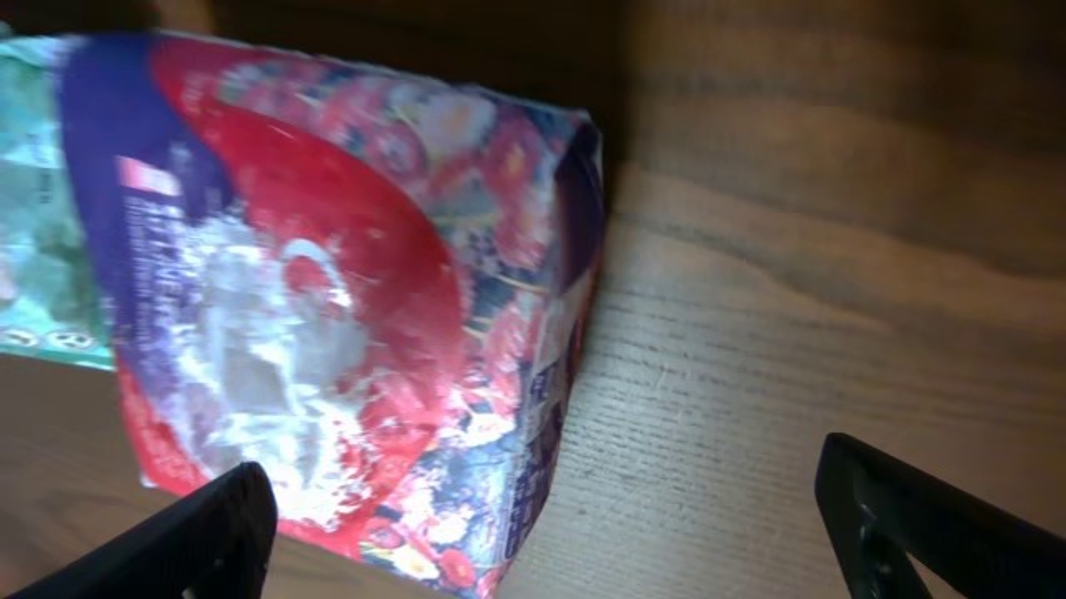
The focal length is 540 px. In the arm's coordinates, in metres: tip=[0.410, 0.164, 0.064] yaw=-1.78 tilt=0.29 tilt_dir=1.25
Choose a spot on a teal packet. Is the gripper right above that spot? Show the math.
Teal packet: at (54, 330)
Where the gripper would land: (569, 395)
Gap right in the image ≈ -0.176 m
Gap up in the image ≈ -0.012 m (as if seen from straight overhead; perspective puts the point's pixel above the landing spot)
Image right, in the arm's axes = (cos(yaw), sin(yaw)) = (cos(-1.78), sin(-1.78)) = (-0.208, -0.978)
Image up, in the arm's axes = (-sin(yaw), cos(yaw)) = (0.978, -0.208)
Move = gap right · image right + gap up · image up = -0.176 · (-0.208, -0.978) + (-0.012) · (0.978, -0.208) = (0.025, 0.175) m
Target = tip + move = (0.410, 0.164) + (0.025, 0.175) = (0.435, 0.339) m
Length of the move = √(0.025² + 0.175²) = 0.177 m
Lined up (within 0.02 m)? 0.177 ≥ 0.02, so no
